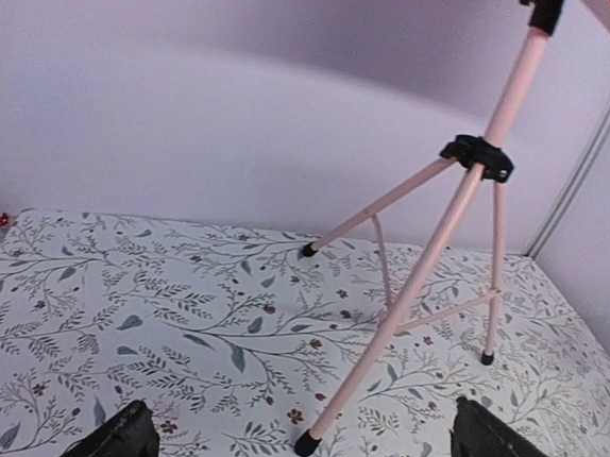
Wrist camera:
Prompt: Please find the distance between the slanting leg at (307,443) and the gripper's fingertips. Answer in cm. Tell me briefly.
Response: Close to 24.8 centimeters.

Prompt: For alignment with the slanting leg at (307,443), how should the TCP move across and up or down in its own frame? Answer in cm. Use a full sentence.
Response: Move the gripper 0.4 centimeters to the right and 21.2 centimeters down.

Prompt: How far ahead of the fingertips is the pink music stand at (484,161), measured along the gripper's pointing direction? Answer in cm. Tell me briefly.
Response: The pink music stand at (484,161): 21.8 centimeters.

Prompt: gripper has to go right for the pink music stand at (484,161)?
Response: yep

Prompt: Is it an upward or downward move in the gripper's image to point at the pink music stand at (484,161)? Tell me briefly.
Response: Should be up.

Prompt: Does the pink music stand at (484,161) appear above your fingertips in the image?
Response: Yep.

